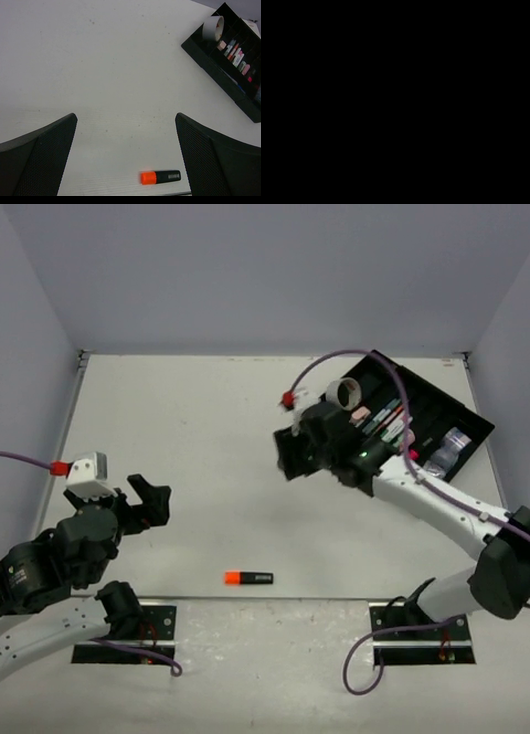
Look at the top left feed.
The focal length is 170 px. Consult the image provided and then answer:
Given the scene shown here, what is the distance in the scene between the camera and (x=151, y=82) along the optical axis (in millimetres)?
480

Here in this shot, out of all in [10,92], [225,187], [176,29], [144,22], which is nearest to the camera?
[225,187]

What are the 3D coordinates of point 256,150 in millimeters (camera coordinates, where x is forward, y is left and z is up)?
(65, -51, -21)

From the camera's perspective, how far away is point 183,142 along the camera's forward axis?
0.417 ft

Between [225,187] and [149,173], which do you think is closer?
[225,187]

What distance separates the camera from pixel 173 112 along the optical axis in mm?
471

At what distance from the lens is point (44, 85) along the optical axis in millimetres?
378

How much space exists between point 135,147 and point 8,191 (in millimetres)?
342

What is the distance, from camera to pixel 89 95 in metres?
0.406

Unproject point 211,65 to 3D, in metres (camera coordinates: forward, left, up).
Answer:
(0.538, -0.265, 0.106)

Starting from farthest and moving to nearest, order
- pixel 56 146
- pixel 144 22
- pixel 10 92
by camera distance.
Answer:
pixel 144 22
pixel 10 92
pixel 56 146

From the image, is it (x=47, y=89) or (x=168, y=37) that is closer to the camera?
(x=47, y=89)

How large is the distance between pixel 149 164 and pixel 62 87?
276 millimetres

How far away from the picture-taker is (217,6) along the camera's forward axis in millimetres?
733

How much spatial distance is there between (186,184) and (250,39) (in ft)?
2.116

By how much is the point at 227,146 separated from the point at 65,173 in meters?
0.344

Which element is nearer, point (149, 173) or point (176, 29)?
point (149, 173)

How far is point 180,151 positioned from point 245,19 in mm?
799

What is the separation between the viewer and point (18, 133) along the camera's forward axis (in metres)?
0.332

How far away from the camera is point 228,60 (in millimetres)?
563

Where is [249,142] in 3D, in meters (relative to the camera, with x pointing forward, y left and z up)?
(0.537, -0.396, -0.146)

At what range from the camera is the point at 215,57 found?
1.866ft

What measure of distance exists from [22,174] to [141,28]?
0.532 metres
